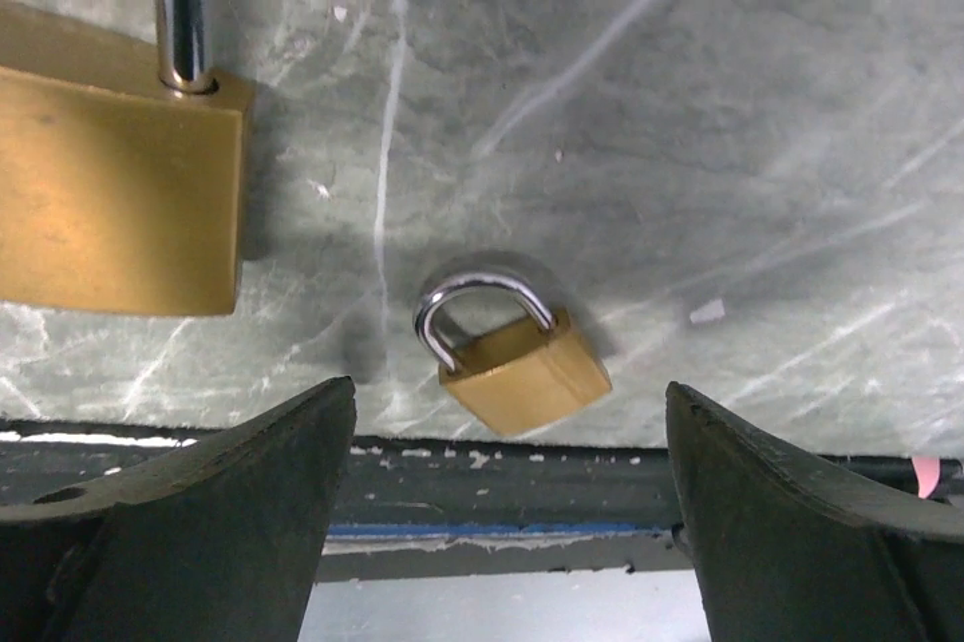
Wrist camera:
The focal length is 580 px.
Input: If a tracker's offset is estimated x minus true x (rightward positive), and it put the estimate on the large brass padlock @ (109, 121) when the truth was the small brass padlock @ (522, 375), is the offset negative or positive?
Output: negative
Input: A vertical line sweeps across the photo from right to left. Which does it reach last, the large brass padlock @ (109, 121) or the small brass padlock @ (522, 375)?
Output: the large brass padlock
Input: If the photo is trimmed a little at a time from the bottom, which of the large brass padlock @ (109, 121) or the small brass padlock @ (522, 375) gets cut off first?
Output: the small brass padlock
